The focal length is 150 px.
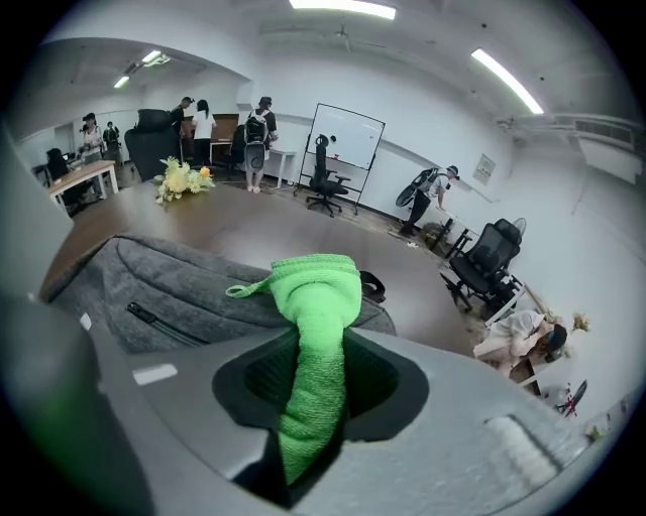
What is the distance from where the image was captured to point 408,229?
262.6 cm

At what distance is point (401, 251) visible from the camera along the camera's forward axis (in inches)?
17.47

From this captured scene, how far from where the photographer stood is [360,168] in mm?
2570

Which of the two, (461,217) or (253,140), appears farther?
(461,217)

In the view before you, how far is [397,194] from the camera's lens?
2797 mm

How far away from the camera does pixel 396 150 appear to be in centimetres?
235.5

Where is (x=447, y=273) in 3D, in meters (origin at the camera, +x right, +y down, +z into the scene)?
(1.959, 0.355, 2.038)

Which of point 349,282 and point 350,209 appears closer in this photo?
point 349,282

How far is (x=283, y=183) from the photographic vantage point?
3035 mm

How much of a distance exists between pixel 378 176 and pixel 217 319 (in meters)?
3.202

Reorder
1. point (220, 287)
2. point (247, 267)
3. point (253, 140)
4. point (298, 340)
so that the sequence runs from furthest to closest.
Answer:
point (253, 140) > point (247, 267) > point (220, 287) > point (298, 340)

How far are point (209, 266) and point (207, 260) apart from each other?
1.1 cm

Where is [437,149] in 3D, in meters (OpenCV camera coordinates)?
(2.068, -1.877, 2.105)

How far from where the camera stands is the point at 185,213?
11.95 inches

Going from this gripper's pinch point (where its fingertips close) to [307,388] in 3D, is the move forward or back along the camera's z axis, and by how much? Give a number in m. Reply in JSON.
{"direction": "back", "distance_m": 0.033}

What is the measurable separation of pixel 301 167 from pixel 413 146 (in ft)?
6.949

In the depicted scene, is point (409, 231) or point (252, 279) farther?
point (409, 231)

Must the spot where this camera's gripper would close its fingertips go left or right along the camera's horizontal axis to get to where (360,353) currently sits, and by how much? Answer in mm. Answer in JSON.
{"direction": "right", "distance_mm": 26}

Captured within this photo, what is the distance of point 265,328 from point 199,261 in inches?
4.54

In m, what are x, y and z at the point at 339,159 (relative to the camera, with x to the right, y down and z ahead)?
(0.256, -1.610, 2.426)

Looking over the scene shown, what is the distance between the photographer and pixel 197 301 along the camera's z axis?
0.119m

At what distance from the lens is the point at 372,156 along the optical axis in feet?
7.519

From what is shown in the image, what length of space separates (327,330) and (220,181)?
131.92 inches

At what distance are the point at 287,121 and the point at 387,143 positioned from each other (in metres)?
1.969

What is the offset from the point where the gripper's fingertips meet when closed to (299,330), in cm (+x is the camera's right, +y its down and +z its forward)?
(-0.8, -0.6, -2.2)

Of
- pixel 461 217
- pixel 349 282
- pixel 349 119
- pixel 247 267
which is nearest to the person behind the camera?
pixel 349 282

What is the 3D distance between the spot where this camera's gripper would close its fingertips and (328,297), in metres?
0.028
